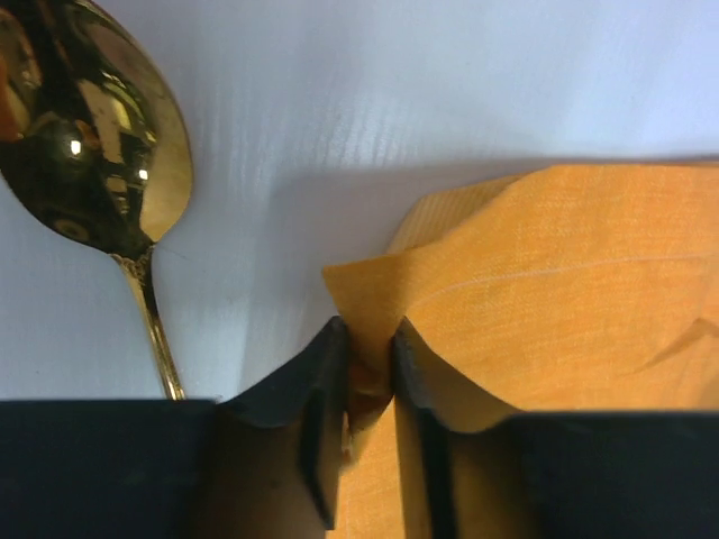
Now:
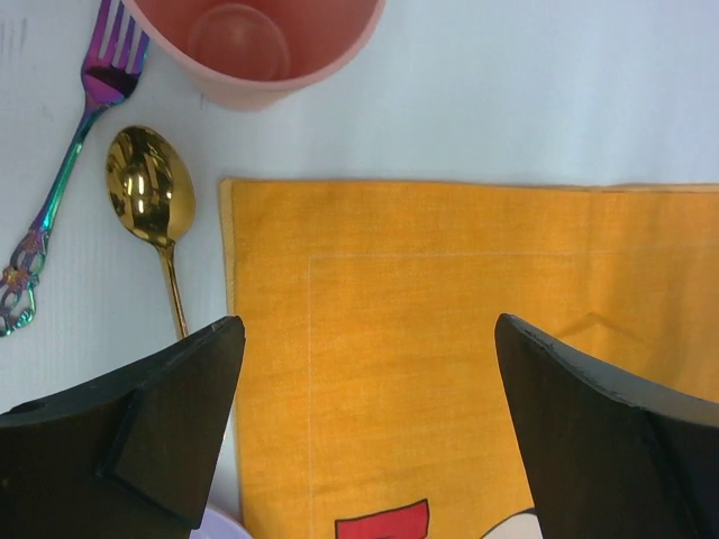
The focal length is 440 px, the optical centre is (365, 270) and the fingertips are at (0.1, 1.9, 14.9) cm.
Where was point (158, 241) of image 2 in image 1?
[120, 248]
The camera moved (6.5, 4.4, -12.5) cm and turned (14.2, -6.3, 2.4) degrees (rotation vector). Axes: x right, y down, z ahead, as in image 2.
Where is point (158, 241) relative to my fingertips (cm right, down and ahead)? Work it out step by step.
Same point in image 1: (120, 248)
Lens distortion: small
With the camera's turn undone = (120, 248) rotated by (-14.2, 6.3, -2.4) degrees = (177, 366)
Parallax in y = 366 - 241 = 125 px
Pixels from centre = 366 - 270 = 96 px
Depth = (focal length * move down - pixels from centre * move ahead) / parallax = (440 * 4.4 - 96 * (-12.5)) / 125 = (1936 - (-1200)) / 125 = 3136 / 125 = 25.1 cm
Right of the camera = (x - centre x) * depth / focal length = (158 - 365) * 25.1 / 440 = -11.8 cm
Down from the camera = (y - centre y) * depth / focal length = (241 - 270) * 25.1 / 440 = -1.7 cm
Offset = (right, down, depth) - fingertips = (-11.8, -1.7, 25.1) - (0.1, 1.9, 14.9) = (-11.9, -3.6, 10.2) cm
Between the fingers? no
